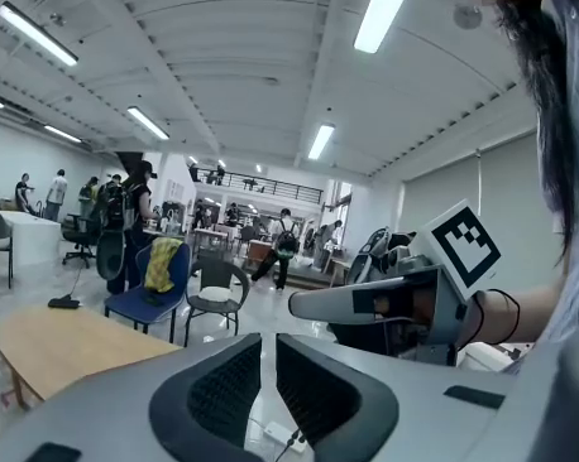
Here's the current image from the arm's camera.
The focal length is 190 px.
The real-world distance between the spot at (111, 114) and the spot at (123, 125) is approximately 51.2 cm.
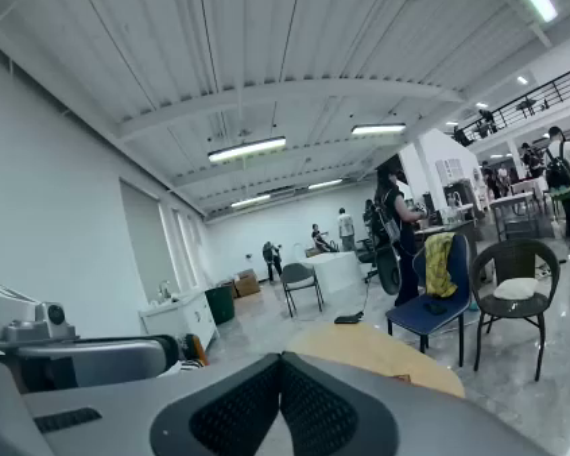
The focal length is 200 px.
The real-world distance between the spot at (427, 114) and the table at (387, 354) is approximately 463.8 cm.
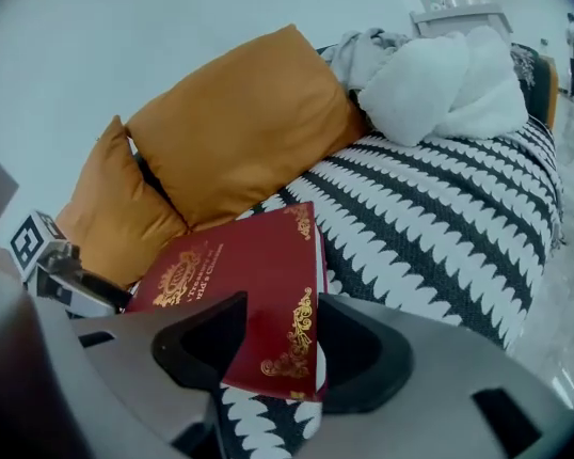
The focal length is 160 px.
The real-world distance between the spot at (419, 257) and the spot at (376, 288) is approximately 5.3 cm.
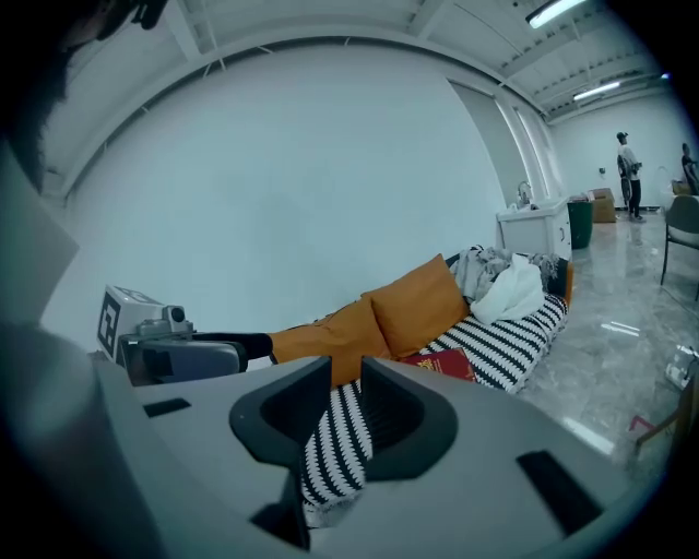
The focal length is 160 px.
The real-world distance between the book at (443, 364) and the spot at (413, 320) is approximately 24.5 cm.
